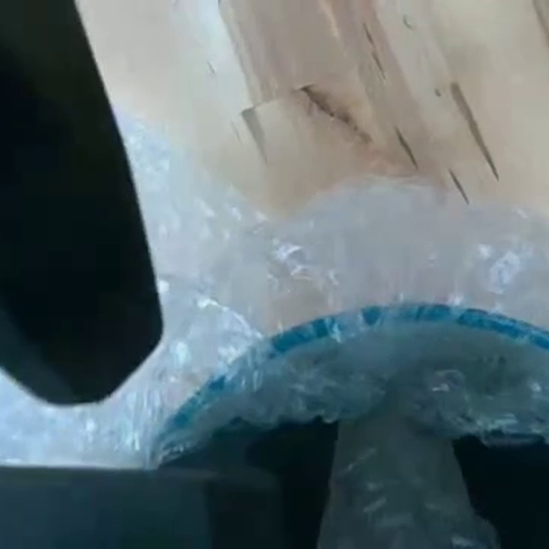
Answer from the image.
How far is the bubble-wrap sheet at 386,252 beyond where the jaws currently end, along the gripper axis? Only counting the approach direction, the bubble-wrap sheet at 386,252 is forward of the fingertip plane by 49 mm.
